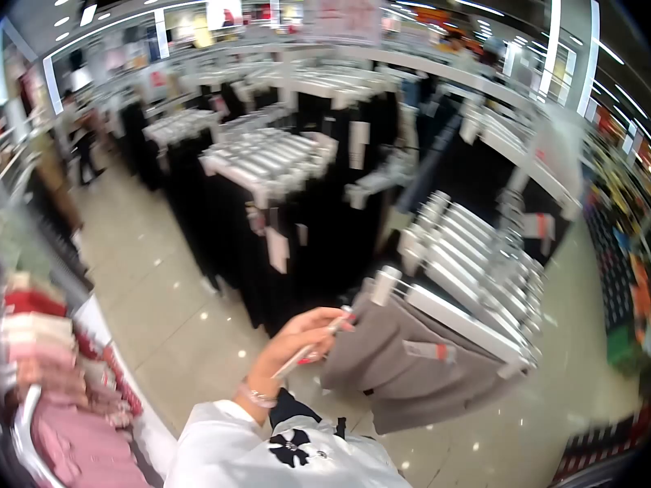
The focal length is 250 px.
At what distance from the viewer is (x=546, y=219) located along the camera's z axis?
321 millimetres

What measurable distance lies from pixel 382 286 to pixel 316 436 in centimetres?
24.4

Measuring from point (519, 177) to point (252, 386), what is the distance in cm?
56.1

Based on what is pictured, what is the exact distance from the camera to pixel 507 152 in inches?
13.79

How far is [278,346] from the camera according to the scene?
309mm

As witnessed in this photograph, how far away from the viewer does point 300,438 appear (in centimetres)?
24.3

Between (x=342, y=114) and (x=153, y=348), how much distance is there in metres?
1.658

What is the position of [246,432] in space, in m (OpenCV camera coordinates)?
(-0.090, 0.223, 0.221)

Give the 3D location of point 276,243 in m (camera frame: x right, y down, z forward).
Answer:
(-0.104, -0.002, 0.526)

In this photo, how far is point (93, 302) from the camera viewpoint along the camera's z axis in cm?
117.4

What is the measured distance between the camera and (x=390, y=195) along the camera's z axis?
3.197ft

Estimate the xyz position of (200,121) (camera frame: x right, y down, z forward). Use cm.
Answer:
(-44.6, -44.2, 73.6)

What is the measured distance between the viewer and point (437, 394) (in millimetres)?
418

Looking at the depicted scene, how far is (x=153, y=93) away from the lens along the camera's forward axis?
139.6 cm

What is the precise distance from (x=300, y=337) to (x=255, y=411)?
14.8cm

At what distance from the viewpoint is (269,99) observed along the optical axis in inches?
26.32

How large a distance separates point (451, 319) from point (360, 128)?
485 millimetres
